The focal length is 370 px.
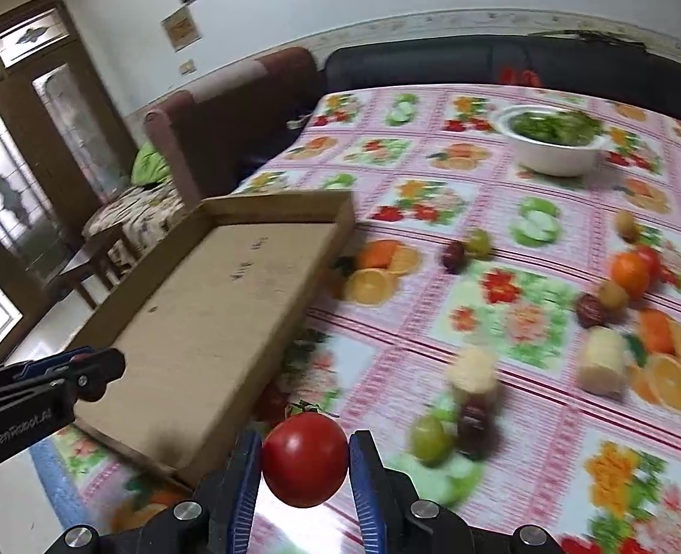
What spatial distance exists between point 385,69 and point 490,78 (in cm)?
46.3

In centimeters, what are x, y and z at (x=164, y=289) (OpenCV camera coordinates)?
(-18.8, 0.8, 36.5)

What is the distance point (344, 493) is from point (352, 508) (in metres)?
0.010

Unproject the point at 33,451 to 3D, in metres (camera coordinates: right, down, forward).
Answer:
(-0.289, 0.151, 0.229)

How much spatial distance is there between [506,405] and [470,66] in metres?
1.498

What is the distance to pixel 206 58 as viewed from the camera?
2115 millimetres

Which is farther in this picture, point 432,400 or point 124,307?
point 124,307

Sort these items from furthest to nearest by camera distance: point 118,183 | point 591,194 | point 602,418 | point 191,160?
point 118,183 → point 191,160 → point 591,194 → point 602,418

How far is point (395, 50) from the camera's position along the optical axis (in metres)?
1.437

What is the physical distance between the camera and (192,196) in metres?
1.456

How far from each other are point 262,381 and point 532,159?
367mm

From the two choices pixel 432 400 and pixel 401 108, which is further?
pixel 401 108

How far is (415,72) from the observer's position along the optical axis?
1.403 meters

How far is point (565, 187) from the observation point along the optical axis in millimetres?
352

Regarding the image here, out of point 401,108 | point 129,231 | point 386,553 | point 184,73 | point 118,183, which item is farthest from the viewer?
point 118,183

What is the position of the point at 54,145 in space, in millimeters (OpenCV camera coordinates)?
(-2272, -1233, 2242)

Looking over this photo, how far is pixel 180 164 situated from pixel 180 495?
1.423 metres

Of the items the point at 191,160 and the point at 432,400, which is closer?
the point at 432,400

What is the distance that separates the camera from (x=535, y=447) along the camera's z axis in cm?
16.5

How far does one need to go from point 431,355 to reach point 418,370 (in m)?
0.015

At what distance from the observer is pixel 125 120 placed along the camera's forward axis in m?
2.821

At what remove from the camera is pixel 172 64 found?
225.0cm

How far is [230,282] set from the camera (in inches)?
13.49
